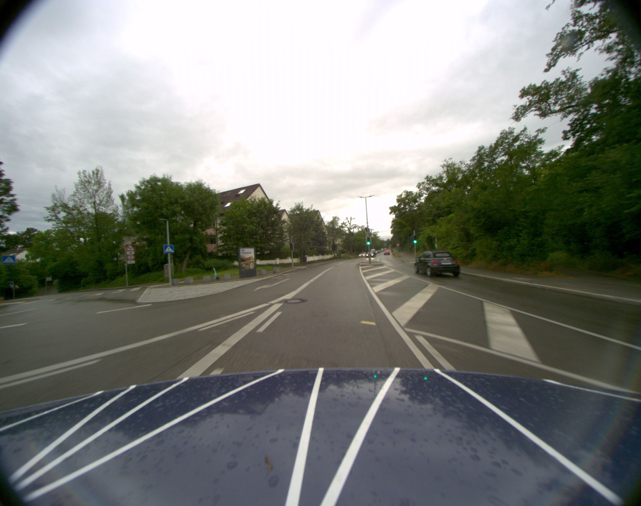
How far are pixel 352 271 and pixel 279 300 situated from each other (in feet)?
38.0

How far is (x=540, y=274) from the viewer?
11.4 meters

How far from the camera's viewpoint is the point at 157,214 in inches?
852

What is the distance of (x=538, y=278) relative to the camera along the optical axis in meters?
11.2

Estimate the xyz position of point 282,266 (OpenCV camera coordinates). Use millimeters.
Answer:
(-5155, 1444, 29828)

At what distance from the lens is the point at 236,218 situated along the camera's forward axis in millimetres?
28031

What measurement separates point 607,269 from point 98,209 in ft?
173

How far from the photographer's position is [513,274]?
13.0m

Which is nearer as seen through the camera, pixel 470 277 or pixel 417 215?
pixel 470 277

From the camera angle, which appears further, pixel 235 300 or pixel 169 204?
pixel 169 204

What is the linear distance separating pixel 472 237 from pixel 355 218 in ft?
144

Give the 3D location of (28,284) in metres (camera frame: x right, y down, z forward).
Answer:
(-61.13, 5.96, 46.87)

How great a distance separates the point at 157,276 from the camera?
25.5 metres

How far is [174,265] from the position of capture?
23332mm

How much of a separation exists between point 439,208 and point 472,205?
25010 millimetres

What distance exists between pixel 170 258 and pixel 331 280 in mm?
18770

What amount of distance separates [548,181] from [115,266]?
45603mm

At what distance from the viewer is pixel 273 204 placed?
92.7 feet

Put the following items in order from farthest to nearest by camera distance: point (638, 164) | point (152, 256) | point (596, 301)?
point (152, 256) > point (638, 164) > point (596, 301)

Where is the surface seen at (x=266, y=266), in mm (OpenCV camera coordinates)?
(-6515, 1282, 26763)

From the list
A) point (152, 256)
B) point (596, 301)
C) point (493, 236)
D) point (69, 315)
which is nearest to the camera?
point (596, 301)

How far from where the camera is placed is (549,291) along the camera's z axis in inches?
314

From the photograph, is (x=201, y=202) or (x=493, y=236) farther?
(x=201, y=202)
